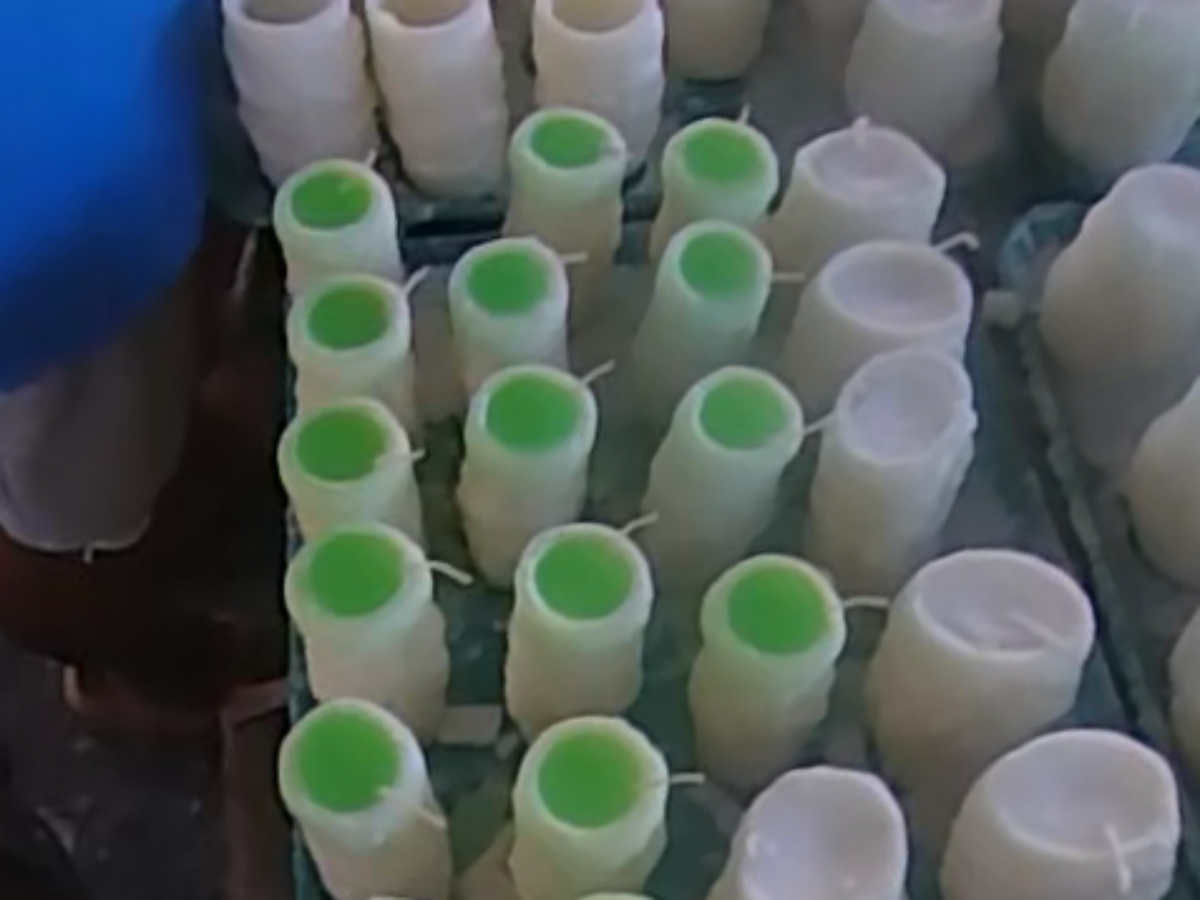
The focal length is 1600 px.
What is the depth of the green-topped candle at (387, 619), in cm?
64.8
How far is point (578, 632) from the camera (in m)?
0.615
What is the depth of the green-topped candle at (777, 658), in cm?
63.3
